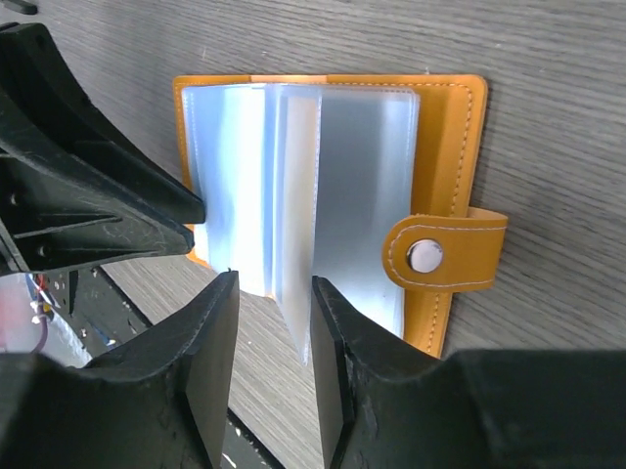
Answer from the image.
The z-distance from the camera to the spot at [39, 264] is 193 mm.
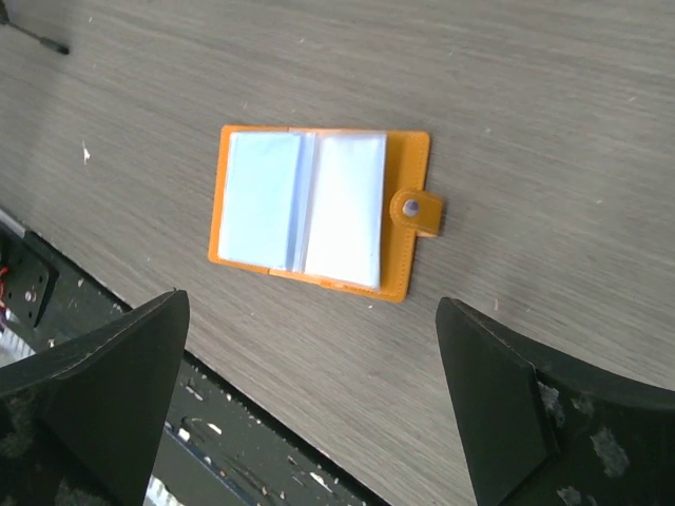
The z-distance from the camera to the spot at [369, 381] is 296 mm.
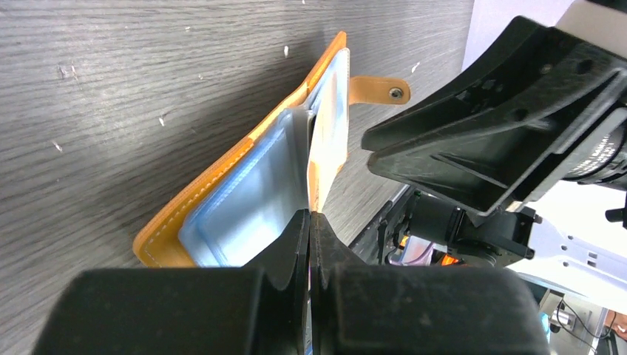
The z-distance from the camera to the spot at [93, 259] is 113 mm.
